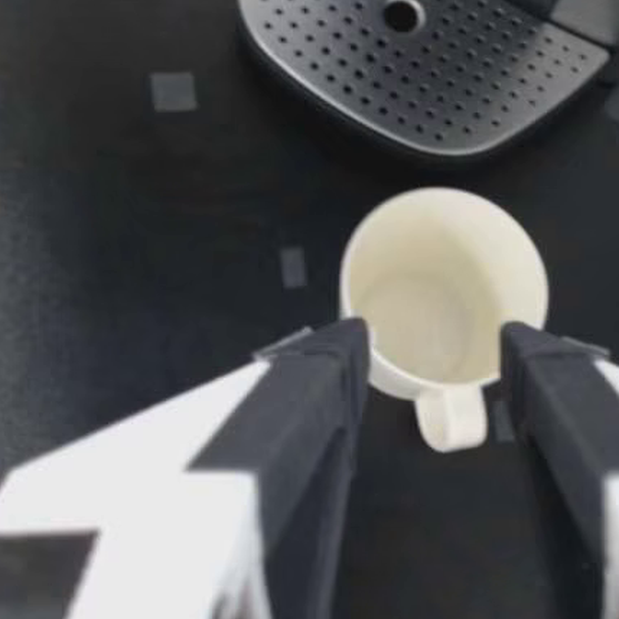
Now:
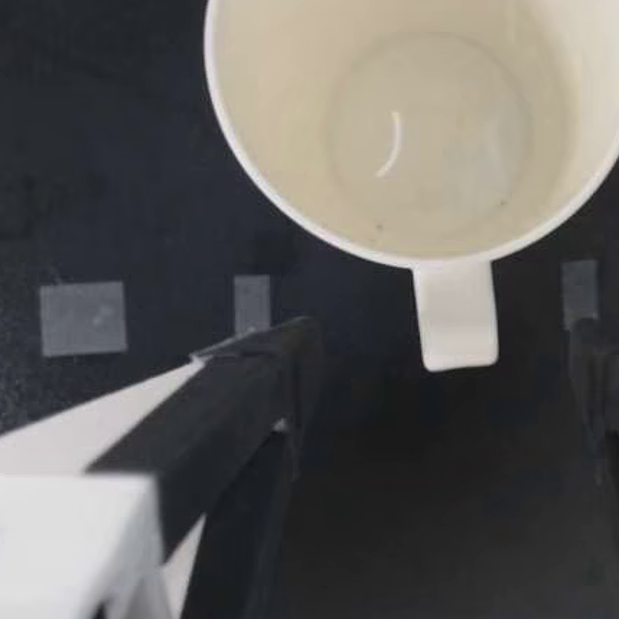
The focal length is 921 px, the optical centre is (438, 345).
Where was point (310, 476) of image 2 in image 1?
[353, 541]
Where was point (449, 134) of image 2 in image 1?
[423, 331]
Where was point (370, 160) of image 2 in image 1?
[378, 347]
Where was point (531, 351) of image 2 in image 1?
[480, 454]
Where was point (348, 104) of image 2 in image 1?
[364, 315]
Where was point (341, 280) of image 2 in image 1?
[365, 418]
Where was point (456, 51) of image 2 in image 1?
[423, 284]
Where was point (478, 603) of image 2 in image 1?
[462, 614]
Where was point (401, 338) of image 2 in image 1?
[403, 451]
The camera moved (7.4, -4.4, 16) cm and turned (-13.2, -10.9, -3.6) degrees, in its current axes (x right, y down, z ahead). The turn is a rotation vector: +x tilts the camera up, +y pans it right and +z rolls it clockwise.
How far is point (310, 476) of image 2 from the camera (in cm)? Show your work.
Same point in image 1: (353, 541)
Lens distortion: small
Without the rotation = (353, 541) rotated by (13.2, 10.9, 3.6) degrees = (524, 325)
Disparity in x = 524 - 310 = 214 px
Pixels from centre = 524 - 438 = 86 px
Depth = (focal length * move right - pixels from centre * move ahead) / disparity = (921 * 7.4 - 86 * 16) / 214 = (6815.4 - 1376) / 214 = 5439.4 / 214 = 25.4 cm
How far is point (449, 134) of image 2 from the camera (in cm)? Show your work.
Same point in image 1: (423, 331)
Lens distortion: small
Without the rotation = (423, 331) rotated by (13.2, 10.9, 3.6) degrees = (611, 116)
Disparity in x = 611 - 449 = 162 px
Pixels from centre = 611 - 438 = 173 px
Depth = (focal length * move right - pixels from centre * move ahead) / disparity = (921 * 7.4 - 173 * 16) / 162 = (6815.4 - 2768) / 162 = 4047.4 / 162 = 25.0 cm
